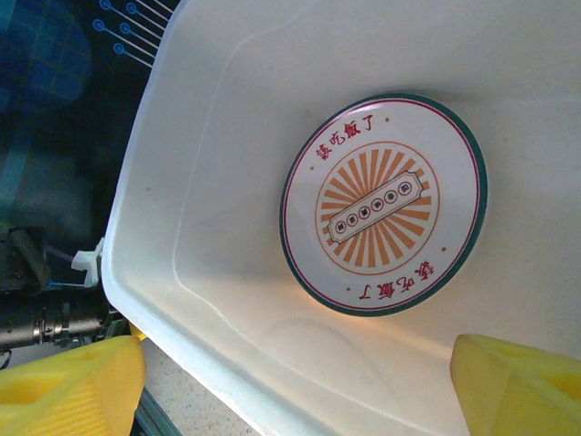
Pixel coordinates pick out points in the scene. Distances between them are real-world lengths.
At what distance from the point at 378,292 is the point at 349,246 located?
4.8 cm

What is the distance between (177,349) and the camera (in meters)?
0.17

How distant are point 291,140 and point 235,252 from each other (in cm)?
12.3

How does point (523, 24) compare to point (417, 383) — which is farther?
point (417, 383)

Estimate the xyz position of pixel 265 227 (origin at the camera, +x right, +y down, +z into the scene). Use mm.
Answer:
(-24, 9, 344)

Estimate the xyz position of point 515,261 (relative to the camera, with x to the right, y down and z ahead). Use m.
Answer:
(0.152, 0.030, 0.239)

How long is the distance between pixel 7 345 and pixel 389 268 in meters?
0.37

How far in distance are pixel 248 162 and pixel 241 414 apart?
0.23 meters

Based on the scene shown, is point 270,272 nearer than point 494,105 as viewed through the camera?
No

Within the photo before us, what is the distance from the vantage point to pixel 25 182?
1.846 feet

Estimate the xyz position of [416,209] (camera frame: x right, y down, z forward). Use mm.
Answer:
(95, -6, 268)

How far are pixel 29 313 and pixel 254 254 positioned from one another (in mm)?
237

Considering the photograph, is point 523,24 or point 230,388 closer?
point 230,388

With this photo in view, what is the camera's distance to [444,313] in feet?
0.86

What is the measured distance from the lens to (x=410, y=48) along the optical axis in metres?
0.25

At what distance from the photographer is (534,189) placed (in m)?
0.24

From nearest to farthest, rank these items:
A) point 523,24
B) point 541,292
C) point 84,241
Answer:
point 523,24 → point 541,292 → point 84,241

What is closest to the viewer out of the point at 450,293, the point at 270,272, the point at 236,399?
the point at 236,399

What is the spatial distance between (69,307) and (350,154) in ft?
1.09

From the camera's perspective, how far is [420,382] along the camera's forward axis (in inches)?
10.34

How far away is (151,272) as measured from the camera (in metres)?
0.26

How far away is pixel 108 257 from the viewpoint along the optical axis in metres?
0.25

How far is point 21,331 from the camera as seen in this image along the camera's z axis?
13.70 inches
